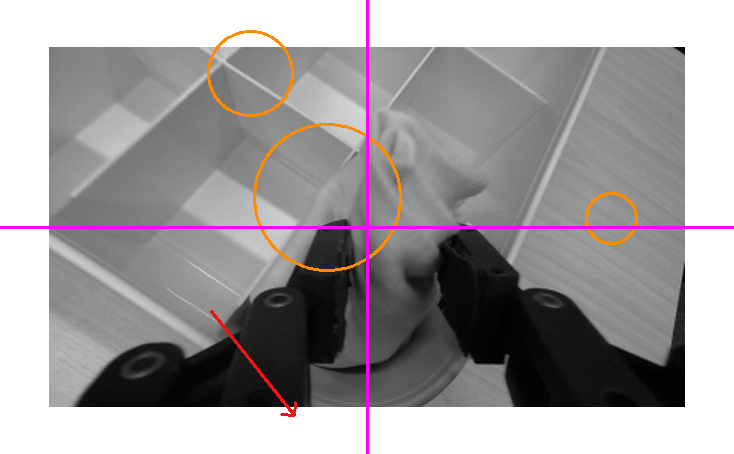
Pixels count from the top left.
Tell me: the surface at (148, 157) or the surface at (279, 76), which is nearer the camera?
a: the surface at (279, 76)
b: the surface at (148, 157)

b

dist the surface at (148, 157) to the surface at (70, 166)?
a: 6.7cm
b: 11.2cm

a

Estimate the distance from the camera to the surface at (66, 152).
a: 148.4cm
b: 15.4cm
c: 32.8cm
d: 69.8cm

b

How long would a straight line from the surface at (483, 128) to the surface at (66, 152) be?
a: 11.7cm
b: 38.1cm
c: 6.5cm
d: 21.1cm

d

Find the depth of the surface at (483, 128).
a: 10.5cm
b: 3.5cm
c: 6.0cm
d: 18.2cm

d

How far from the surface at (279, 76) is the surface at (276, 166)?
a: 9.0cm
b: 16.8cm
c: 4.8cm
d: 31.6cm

c

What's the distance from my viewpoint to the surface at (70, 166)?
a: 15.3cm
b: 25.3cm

a

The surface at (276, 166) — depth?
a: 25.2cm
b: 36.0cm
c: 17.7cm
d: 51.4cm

c

